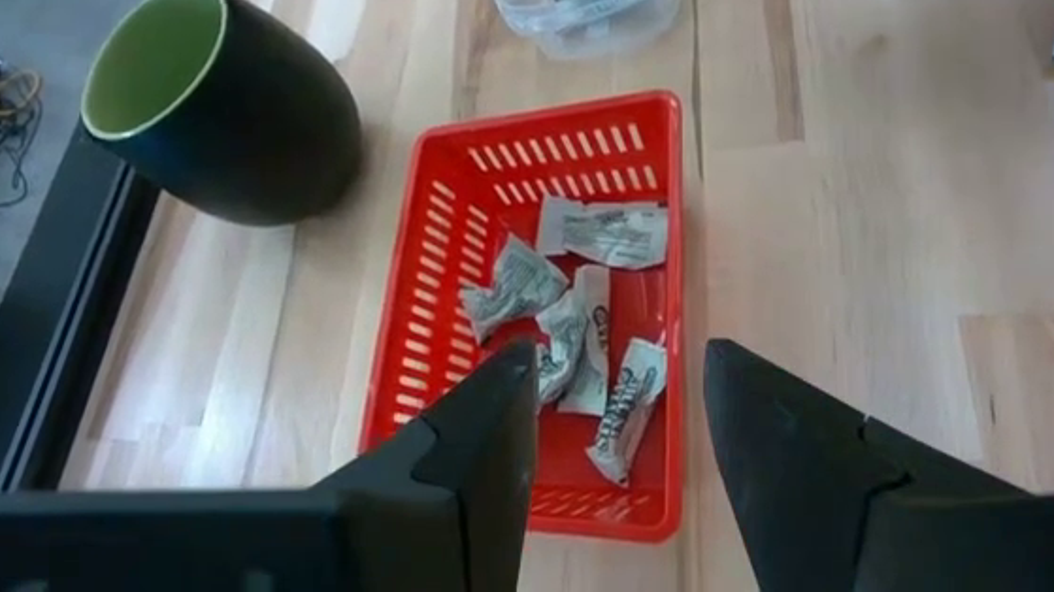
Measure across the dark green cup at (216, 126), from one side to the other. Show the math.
Real size ~ 9.3 cm
Edge pixels: (171, 191), (287, 28)
Apparent size = sqrt((287 - 171)**2 + (191 - 28)**2) = 200 px
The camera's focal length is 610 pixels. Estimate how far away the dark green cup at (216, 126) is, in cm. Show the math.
Distance from the camera = focal length * real size / apparent size = 610 * 9.3 / 200 = 28.4 cm
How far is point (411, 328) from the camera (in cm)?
23.8
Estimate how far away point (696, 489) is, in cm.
22.1
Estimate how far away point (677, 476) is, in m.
0.180
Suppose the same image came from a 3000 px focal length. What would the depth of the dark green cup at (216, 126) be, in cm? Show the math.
Distance from the camera = focal length * real size / apparent size = 3000 * 9.3 / 200 = 139.5 cm
